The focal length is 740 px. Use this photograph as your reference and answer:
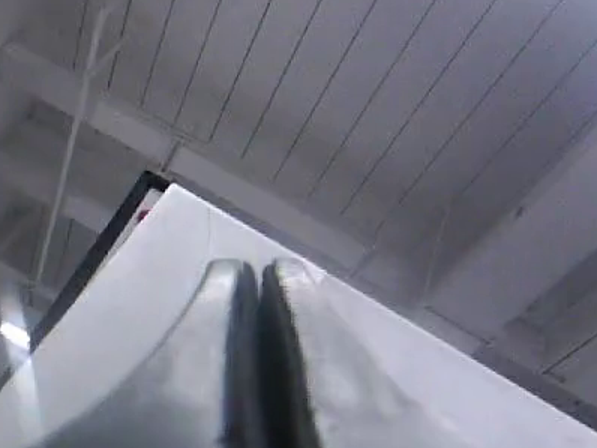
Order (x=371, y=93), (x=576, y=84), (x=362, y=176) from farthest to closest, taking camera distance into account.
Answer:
1. (x=362, y=176)
2. (x=371, y=93)
3. (x=576, y=84)

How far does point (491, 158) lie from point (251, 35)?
882 millimetres

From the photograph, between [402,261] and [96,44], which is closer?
[96,44]

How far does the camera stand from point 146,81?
2.745 m

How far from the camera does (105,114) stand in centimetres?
283.0

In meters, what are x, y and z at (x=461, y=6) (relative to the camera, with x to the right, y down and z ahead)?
(0.458, -0.612, 2.057)

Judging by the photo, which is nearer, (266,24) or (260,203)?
(266,24)

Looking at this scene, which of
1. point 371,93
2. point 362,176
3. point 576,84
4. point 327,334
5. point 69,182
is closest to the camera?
point 327,334

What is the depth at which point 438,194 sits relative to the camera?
263.8 cm

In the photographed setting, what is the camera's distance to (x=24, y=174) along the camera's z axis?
311.1 centimetres

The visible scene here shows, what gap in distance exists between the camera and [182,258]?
785mm

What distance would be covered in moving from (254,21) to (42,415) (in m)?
1.814

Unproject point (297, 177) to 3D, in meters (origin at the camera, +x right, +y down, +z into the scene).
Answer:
(-0.003, -0.180, 2.854)

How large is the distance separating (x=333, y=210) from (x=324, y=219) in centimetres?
5.0

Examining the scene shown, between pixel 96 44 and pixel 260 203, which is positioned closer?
pixel 96 44

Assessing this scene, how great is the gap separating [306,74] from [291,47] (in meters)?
0.112

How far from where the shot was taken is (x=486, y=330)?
8.613 ft

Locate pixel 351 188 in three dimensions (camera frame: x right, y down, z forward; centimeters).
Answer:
(20.0, -13.6, 278.6)

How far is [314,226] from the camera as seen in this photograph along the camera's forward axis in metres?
2.866

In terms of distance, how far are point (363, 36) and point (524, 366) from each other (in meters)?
1.361

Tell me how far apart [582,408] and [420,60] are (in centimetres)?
145.0

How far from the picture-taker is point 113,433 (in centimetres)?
6.7

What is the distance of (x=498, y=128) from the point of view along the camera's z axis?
91.81 inches
